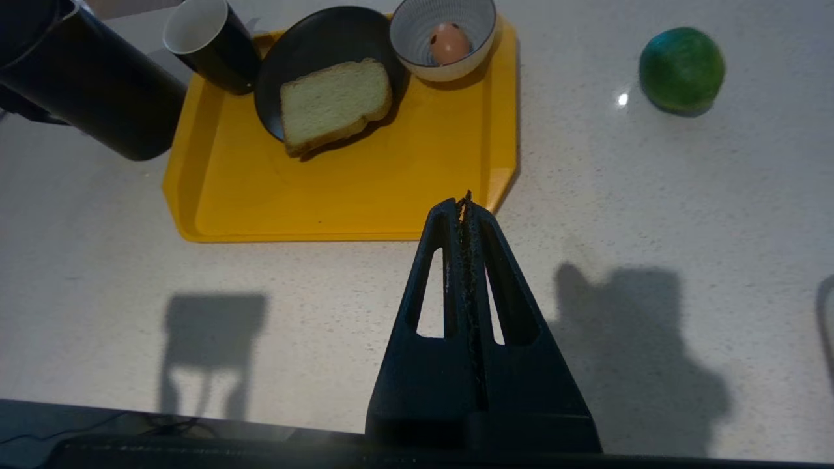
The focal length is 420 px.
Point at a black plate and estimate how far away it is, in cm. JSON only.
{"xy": [307, 38], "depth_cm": 54.6}
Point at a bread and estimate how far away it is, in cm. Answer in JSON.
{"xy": [335, 103], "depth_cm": 48.4}
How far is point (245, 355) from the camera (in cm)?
45.2
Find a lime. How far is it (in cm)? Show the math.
Location: (681, 67)
Edges: (640, 59), (723, 81)
Size in the image = √((723 - 640)² + (81 - 59)²) = 86 px
Real size ≈ 7.4 cm
Depth = focal length × real size / size in the image = 420 × 7.4 / 86 = 36.1 cm
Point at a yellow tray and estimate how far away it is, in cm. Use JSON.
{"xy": [339, 195], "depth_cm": 48.4}
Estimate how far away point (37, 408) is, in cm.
49.7
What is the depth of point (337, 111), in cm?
47.9
